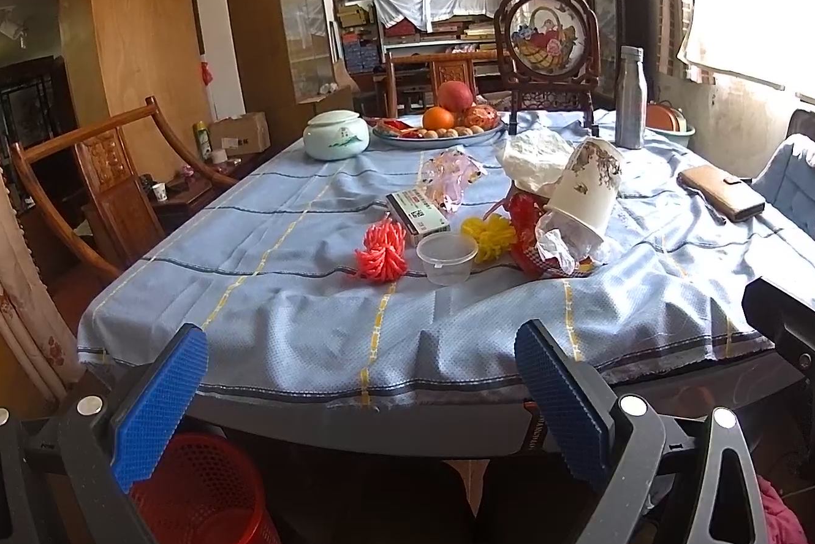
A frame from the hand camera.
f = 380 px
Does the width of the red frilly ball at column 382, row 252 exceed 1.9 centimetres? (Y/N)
Y
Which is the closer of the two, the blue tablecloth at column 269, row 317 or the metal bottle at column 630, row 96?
the blue tablecloth
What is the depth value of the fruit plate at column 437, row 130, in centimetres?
78.3 centimetres
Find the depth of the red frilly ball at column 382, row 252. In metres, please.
0.346 metres
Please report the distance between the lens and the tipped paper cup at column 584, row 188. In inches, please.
11.4 inches
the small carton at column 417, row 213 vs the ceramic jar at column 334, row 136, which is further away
the ceramic jar
